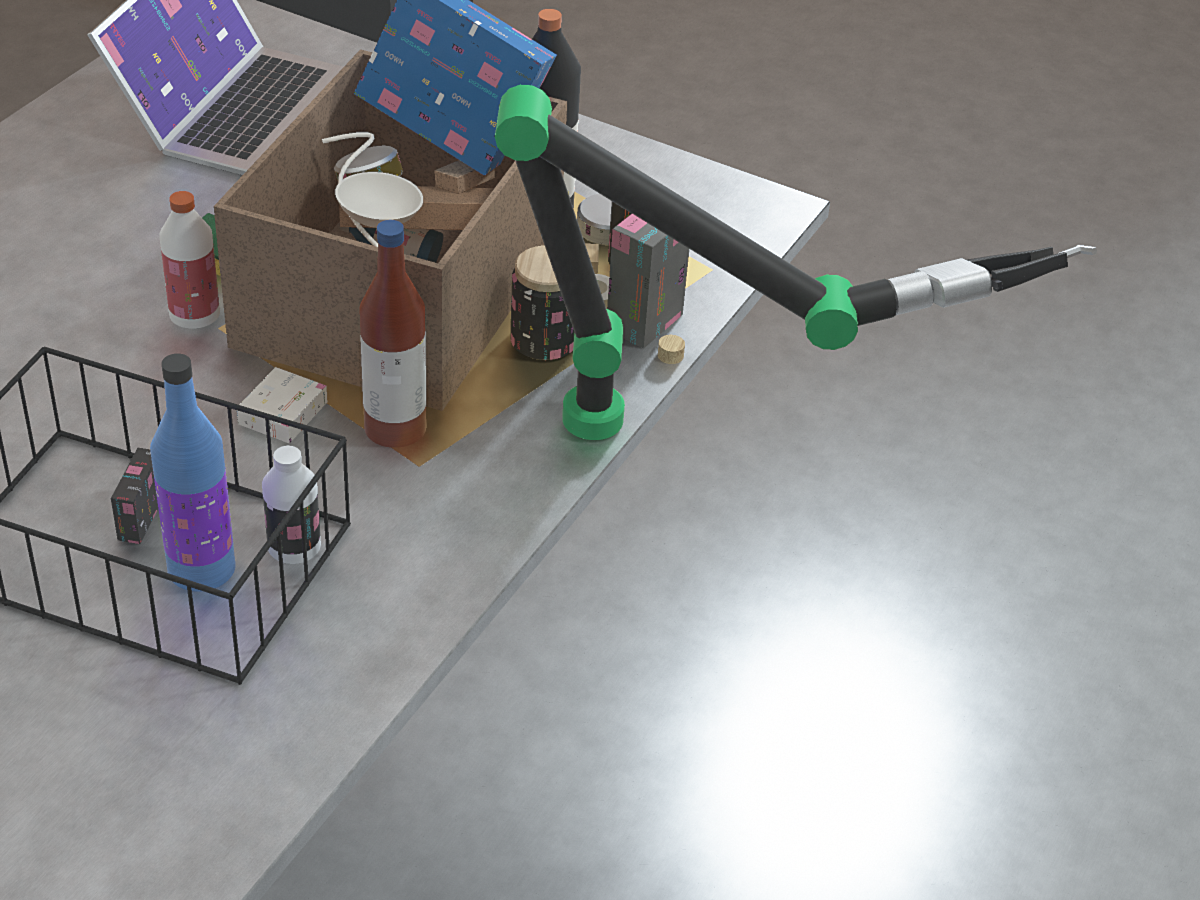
[request] Teleop here, how wide is the bottle at (x=393, y=347) so I can set the jaws? (Unit: m)
[reply] Approximately 0.07 metres
